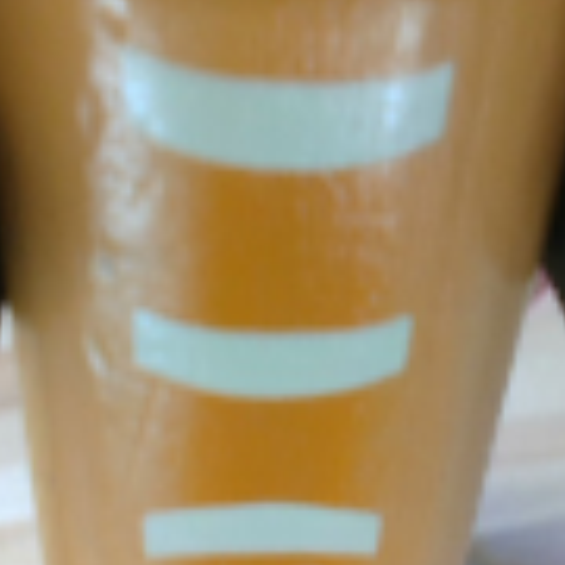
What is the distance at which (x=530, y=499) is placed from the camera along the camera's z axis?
51.4cm

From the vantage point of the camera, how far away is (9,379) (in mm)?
413

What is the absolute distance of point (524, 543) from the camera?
0.542m

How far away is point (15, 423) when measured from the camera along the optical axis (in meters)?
0.434

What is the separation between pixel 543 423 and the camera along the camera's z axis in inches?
18.56

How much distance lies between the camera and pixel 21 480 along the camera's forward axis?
0.463 metres
